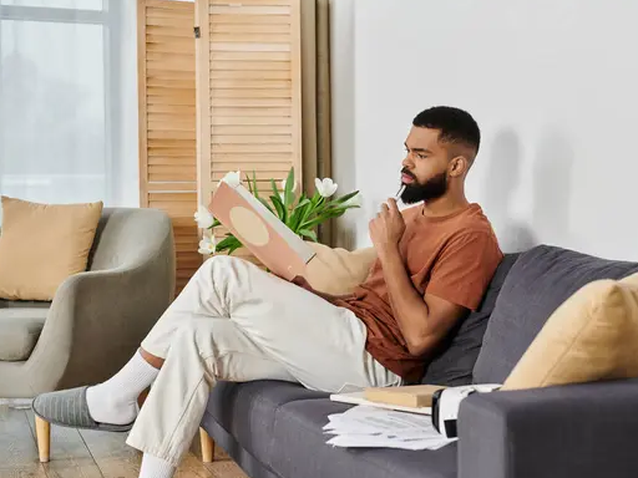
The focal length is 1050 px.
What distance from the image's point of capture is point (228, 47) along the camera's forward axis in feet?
15.4

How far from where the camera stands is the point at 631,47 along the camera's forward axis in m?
2.45

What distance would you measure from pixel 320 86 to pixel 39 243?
1.53m

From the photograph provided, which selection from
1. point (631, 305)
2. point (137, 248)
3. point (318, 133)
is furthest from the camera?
point (318, 133)

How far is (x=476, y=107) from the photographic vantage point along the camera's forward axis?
329 centimetres

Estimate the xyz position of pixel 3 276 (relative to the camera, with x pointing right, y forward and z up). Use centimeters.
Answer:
(-133, 442, -16)

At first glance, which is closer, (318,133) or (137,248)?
(137,248)

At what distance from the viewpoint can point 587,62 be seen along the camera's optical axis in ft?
8.64

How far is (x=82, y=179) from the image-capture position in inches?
211

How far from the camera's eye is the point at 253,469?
271cm

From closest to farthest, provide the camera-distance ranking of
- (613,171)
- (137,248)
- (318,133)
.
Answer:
1. (613,171)
2. (137,248)
3. (318,133)

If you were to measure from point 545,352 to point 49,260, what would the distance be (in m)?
3.19

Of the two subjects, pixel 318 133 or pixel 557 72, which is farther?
pixel 318 133

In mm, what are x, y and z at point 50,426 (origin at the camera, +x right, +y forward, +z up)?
(-979, 3825, -684)

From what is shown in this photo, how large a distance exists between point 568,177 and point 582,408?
52.7 inches

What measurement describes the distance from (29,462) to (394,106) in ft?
6.20

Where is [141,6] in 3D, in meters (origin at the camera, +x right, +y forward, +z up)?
(-0.86, 5.05, 1.12)

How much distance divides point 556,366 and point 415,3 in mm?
2529

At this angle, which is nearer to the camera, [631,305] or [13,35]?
[631,305]

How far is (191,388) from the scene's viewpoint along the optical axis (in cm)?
262

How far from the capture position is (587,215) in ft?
8.69

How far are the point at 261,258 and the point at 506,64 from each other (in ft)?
3.03

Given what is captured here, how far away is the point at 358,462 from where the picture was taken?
1.92 meters
